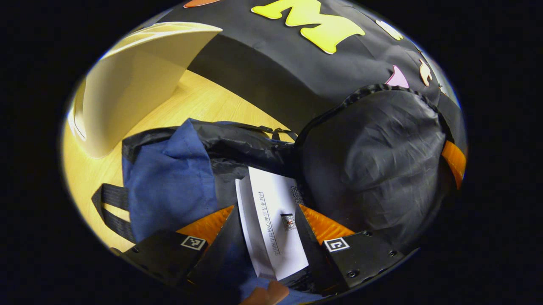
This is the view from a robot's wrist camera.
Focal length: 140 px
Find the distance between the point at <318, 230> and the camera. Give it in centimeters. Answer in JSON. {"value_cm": 8.8}
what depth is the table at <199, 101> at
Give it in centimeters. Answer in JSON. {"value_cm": 25.8}
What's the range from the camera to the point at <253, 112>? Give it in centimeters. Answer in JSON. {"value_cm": 40.4}
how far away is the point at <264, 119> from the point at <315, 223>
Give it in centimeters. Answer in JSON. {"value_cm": 38.6}
